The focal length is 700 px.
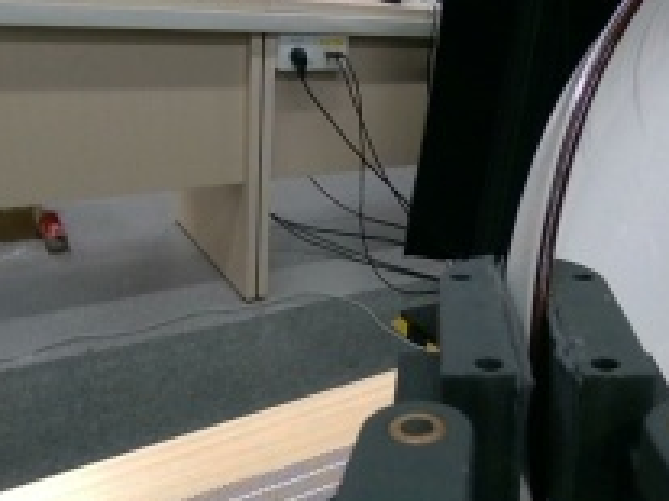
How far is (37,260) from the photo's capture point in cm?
200.0

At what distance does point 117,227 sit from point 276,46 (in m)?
0.890

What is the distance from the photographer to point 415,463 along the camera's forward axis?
65 millimetres

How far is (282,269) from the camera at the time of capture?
203.3 centimetres

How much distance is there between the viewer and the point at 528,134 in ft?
4.826

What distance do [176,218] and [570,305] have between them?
2.251 meters

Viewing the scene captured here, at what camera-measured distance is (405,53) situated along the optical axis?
173.8 cm

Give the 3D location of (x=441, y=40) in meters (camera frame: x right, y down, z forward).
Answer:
(0.227, -0.440, 1.464)

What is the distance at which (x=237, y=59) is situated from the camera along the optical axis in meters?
1.575

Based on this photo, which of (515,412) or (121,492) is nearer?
(515,412)

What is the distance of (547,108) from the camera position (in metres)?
1.444

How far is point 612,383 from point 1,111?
152.4 centimetres

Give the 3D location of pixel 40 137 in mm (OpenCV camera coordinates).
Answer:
(-558, -218, 1483)

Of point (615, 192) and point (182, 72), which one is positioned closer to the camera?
point (615, 192)

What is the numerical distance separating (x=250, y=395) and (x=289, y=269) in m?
0.576

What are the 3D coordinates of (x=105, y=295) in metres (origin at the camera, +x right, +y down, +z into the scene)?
(-0.555, 0.115, 1.860)

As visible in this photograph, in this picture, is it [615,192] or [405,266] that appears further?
[405,266]

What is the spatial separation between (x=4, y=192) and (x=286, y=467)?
127.9 centimetres

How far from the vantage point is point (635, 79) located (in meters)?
0.136

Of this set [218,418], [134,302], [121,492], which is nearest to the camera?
[121,492]

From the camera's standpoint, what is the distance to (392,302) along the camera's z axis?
190.0 centimetres

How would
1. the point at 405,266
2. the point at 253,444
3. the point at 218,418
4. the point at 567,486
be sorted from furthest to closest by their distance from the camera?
the point at 405,266 > the point at 218,418 > the point at 253,444 > the point at 567,486

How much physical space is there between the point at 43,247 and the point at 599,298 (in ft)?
7.043
